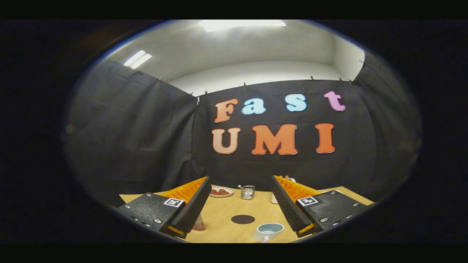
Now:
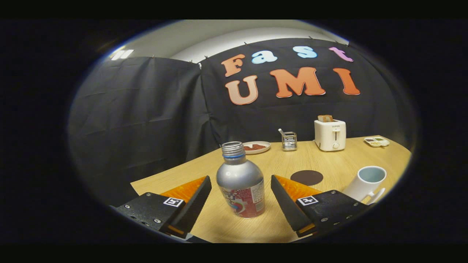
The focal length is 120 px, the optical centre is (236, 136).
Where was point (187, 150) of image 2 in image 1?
[165, 179]
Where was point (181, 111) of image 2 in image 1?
[168, 145]
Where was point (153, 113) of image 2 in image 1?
[144, 141]
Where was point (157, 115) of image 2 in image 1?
[147, 144]
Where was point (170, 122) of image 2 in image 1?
[157, 153]
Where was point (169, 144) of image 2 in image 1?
[151, 171]
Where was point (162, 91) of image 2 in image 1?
[156, 122]
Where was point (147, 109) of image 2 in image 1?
[140, 136]
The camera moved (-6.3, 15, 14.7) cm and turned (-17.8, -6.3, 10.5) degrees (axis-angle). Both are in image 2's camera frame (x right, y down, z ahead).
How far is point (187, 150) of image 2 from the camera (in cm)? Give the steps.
Same point in image 1: (165, 179)
Lens distortion: too large to triangulate
Depth by eye ≈ 115.2 cm
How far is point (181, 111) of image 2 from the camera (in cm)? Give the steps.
Same point in image 1: (168, 145)
Lens distortion: too large to triangulate
Depth by eye ≈ 109.9 cm
